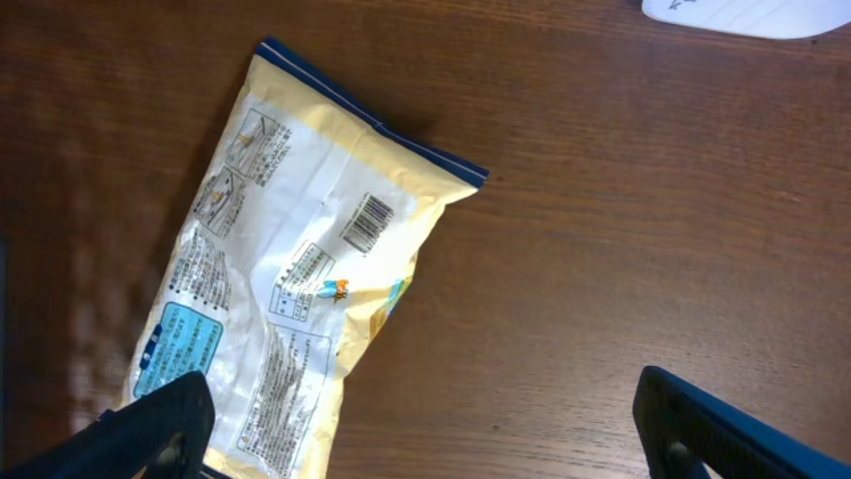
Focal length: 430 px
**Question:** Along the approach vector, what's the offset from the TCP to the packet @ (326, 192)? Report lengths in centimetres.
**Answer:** 12.4 cm

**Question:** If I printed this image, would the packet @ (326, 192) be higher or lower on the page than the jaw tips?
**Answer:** Higher

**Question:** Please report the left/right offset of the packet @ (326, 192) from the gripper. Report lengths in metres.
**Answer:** Left: 0.048 m

